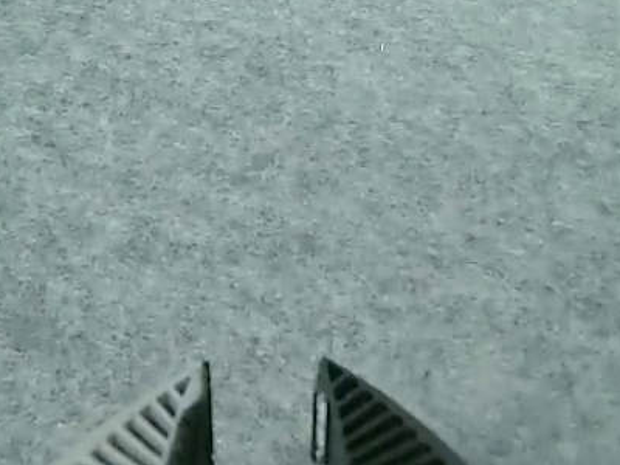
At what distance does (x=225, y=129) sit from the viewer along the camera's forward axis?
26.5cm

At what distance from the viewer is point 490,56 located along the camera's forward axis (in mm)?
304

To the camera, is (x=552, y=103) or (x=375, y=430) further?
(x=552, y=103)

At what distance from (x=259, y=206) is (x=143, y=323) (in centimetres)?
5.7

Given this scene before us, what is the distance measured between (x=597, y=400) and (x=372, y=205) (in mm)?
95

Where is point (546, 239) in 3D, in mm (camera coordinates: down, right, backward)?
(3, 82, -246)

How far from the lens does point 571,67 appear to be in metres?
0.305

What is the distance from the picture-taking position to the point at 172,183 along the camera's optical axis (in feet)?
0.810

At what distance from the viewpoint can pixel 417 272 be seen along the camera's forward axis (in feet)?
0.766

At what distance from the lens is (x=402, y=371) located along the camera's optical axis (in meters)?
0.211

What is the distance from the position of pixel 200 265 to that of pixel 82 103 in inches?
3.49

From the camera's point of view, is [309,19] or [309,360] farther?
[309,19]

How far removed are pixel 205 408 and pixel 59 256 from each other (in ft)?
0.411

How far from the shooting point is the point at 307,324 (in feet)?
0.716

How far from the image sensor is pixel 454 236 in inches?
9.59

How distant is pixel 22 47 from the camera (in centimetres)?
28.6

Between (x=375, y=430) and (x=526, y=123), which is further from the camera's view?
(x=526, y=123)

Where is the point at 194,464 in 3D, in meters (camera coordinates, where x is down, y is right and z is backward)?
(0.039, -0.019, -0.115)

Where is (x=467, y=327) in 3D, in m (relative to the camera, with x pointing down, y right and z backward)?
(0.030, 0.050, -0.222)

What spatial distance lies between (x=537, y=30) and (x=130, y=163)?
7.42 inches

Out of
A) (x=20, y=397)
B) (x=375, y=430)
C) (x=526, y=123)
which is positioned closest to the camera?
(x=375, y=430)

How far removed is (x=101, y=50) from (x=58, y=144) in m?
0.053

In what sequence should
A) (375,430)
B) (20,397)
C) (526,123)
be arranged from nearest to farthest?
(375,430) → (20,397) → (526,123)
